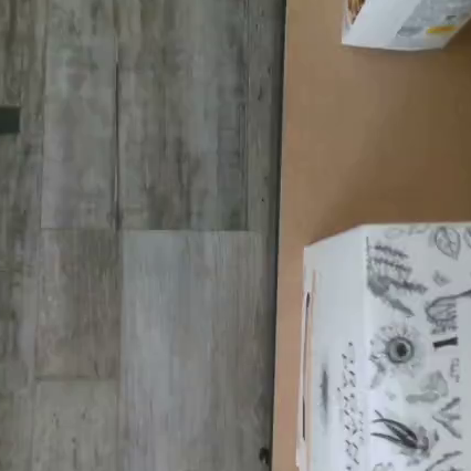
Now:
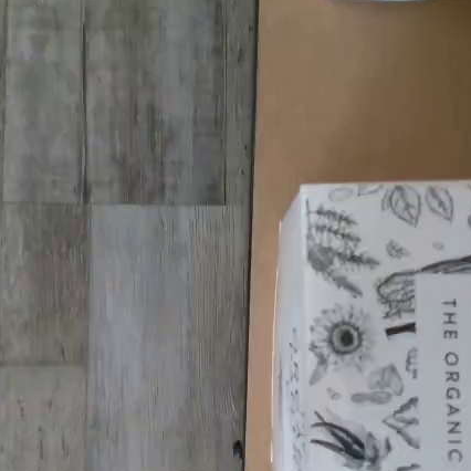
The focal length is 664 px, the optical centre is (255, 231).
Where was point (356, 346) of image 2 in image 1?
[409, 357]
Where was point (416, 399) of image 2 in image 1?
[458, 399]
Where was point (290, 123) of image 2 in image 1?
[312, 158]
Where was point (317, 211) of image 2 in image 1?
[376, 247]
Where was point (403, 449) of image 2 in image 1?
[448, 439]
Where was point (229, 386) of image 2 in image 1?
[250, 398]
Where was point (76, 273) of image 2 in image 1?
[109, 294]
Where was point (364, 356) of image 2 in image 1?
[415, 365]
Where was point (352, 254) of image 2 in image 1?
[404, 282]
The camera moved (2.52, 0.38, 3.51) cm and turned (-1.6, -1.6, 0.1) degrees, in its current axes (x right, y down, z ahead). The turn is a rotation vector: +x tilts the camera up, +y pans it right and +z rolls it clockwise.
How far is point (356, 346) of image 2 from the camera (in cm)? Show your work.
In image 1: (409, 357)
Lens distortion: small
Without the rotation = (409, 357) rotated by (1.6, 1.6, -0.1) degrees = (428, 338)
Parallax in x = 428 - 356 = 72 px
Pixels from centre = 428 - 255 = 173 px
Depth = (focal length * move right - pixels from centre * move ahead) / parallax = (664 * 2.52 - 173 * 3.51) / 72 = (1673.28 - 607.23) / 72 = 1066.05 / 72 = 14.8 cm
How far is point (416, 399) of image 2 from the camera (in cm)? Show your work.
In image 1: (458, 399)
Lens distortion: small
Without the rotation = (458, 399) rotated by (1.6, 1.6, -0.1) degrees = (477, 380)
Parallax in x = 477 - 416 = 61 px
Pixels from centre = 477 - 255 = 222 px
Depth = (focal length * move right - pixels from centre * move ahead) / parallax = (664 * 2.52 - 222 * 3.51) / 61 = (1673.28 - 779.22) / 61 = 894.06 / 61 = 14.7 cm
